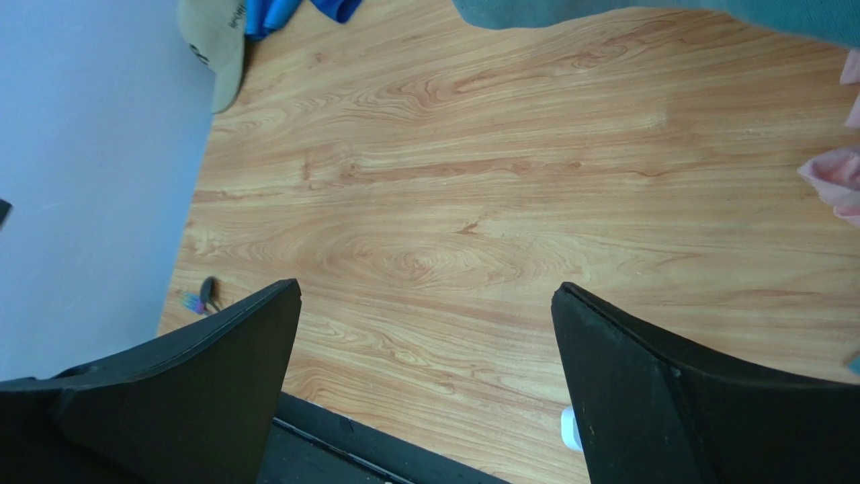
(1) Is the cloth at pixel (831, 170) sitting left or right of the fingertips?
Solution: For the cloth at pixel (831, 170), it's right.
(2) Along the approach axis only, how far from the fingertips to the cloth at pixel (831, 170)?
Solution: About 10 centimetres.
